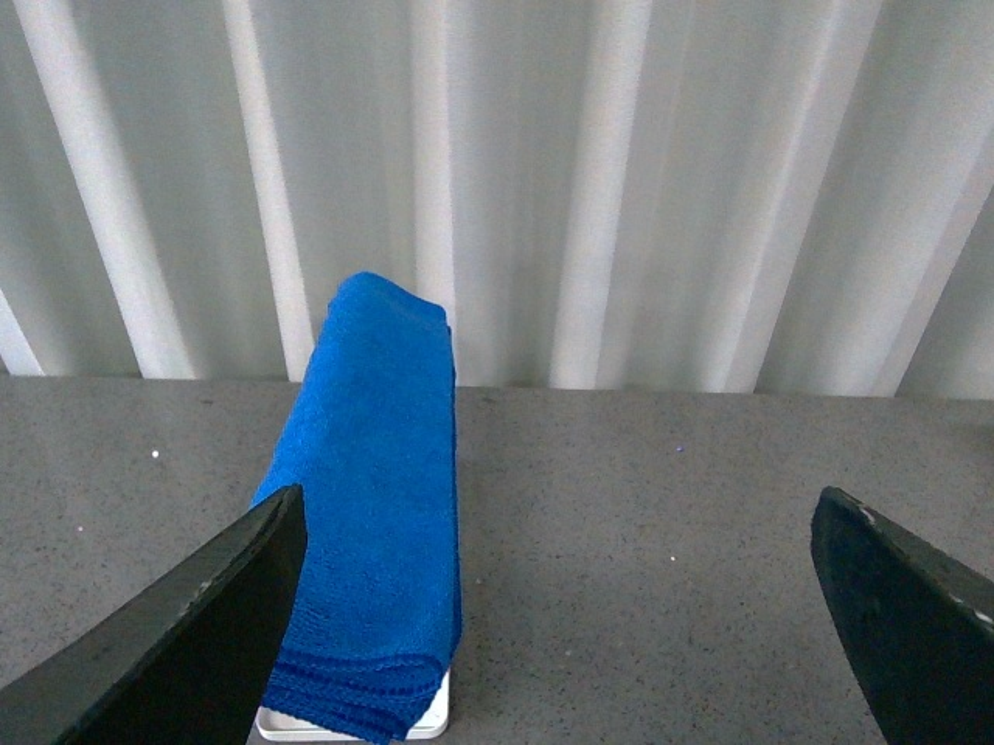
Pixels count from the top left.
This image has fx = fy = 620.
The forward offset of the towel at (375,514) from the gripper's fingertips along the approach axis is 14.7 cm.
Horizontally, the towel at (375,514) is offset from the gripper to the left.
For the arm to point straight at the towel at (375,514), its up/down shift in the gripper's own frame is 13.3 cm down.
